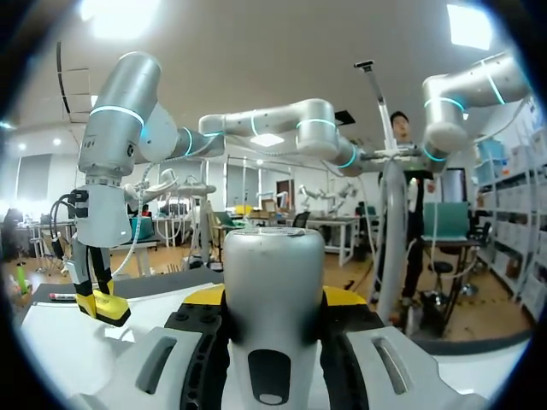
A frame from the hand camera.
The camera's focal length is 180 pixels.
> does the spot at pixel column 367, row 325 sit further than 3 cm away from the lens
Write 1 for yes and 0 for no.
1
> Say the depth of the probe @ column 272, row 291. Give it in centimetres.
7.1 cm
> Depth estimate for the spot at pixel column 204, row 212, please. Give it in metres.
2.037 m
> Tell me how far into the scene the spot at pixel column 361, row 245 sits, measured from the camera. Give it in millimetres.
3335 mm
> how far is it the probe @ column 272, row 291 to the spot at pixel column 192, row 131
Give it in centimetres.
56.5 cm
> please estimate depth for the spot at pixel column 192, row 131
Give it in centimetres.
48.2 cm
